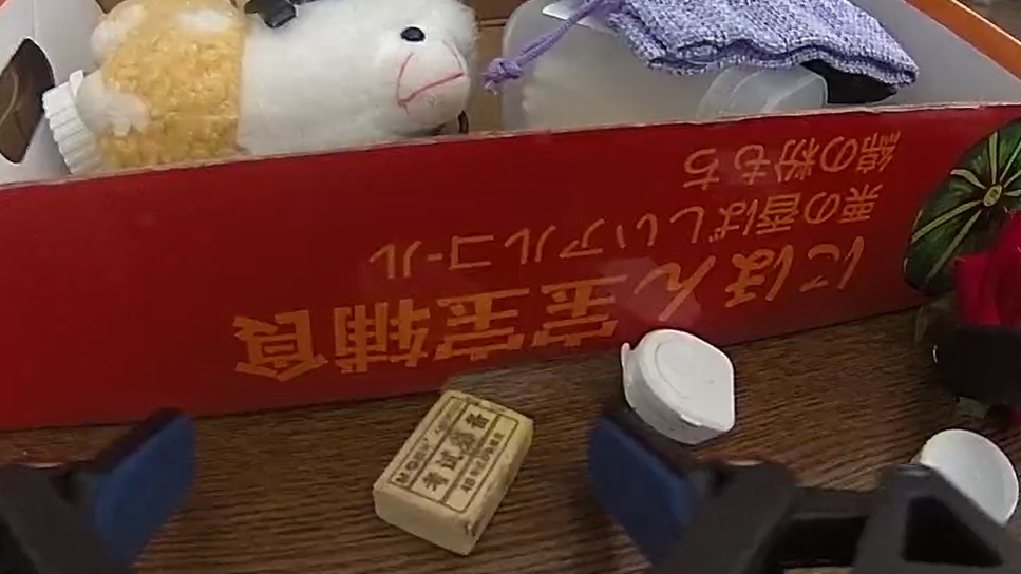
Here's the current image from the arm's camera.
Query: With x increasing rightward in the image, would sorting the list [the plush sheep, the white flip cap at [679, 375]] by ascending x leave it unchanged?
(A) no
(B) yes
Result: B
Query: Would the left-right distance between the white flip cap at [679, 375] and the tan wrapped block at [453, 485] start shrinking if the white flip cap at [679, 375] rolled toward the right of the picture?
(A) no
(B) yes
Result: A
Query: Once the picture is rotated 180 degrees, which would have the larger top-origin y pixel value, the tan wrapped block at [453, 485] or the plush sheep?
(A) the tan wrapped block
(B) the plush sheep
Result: B
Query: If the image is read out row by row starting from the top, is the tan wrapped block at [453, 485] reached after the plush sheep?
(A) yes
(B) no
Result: A
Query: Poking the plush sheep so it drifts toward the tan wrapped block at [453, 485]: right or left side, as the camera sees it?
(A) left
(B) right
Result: A
